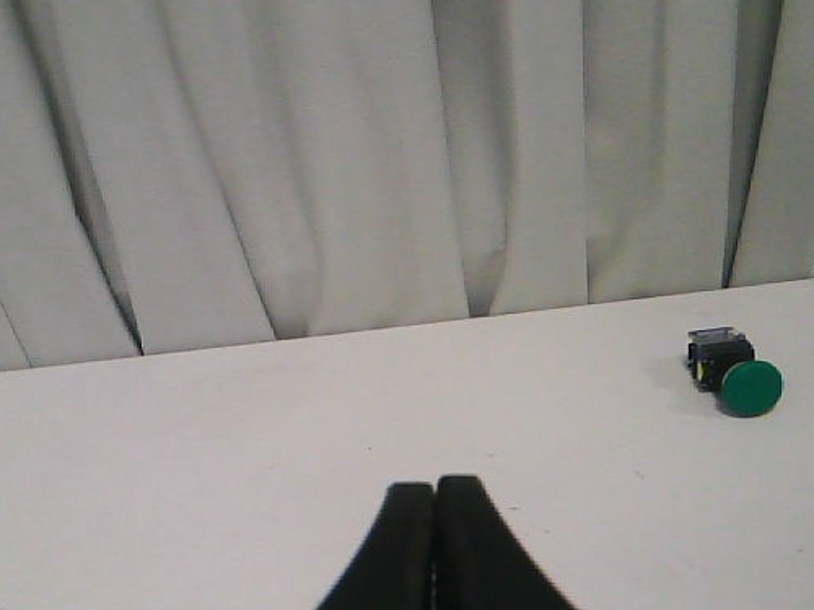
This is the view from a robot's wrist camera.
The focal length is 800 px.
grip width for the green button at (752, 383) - 0.04 m
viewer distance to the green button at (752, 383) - 0.50 m
